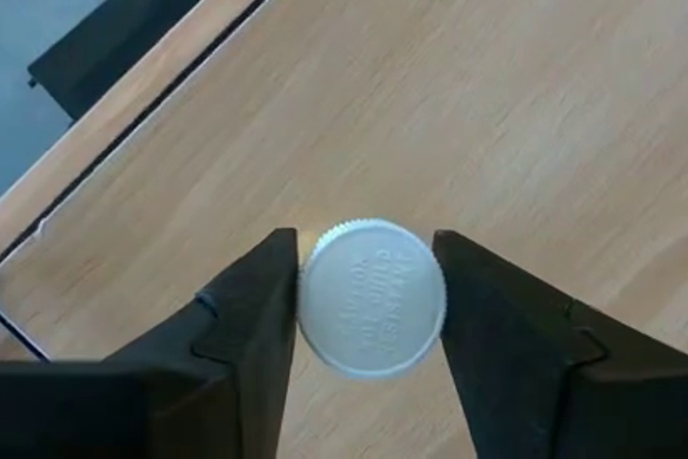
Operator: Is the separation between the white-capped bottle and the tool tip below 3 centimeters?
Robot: yep
